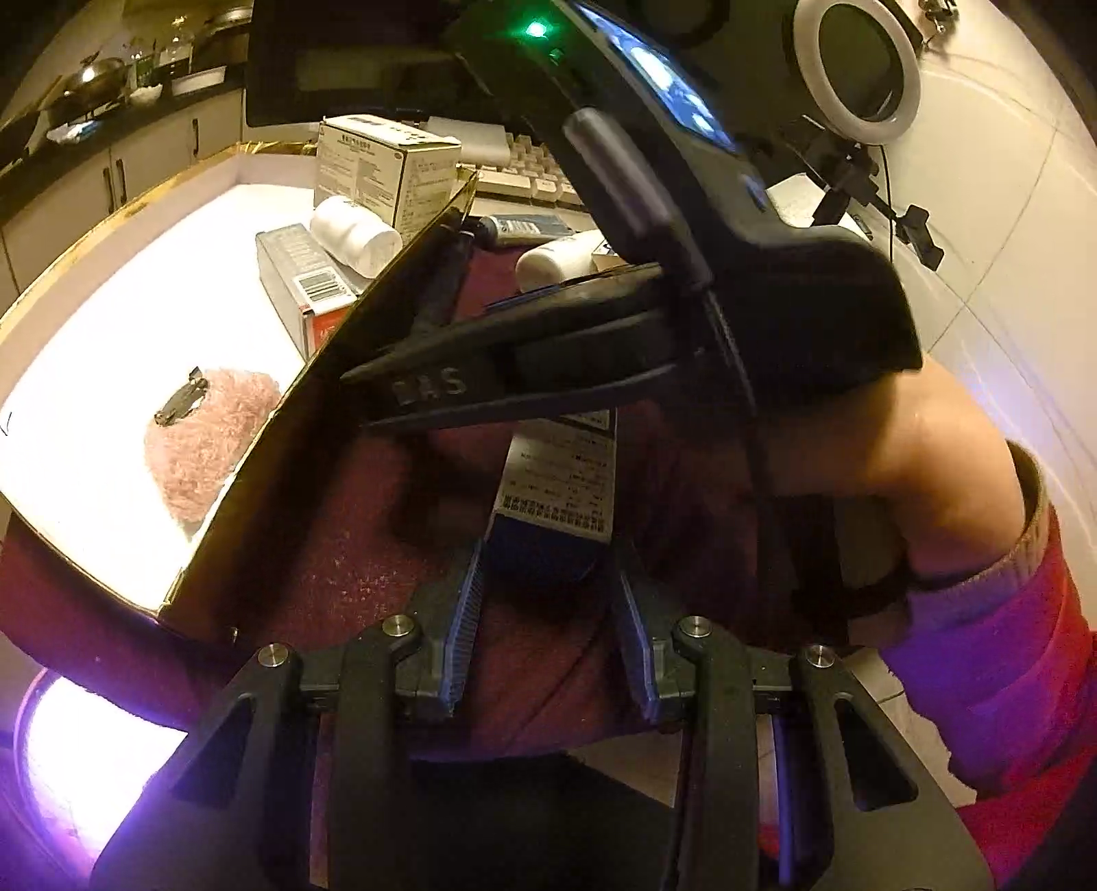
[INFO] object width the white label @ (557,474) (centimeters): 3
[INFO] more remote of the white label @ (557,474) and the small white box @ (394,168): small white box
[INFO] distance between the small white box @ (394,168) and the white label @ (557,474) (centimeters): 19
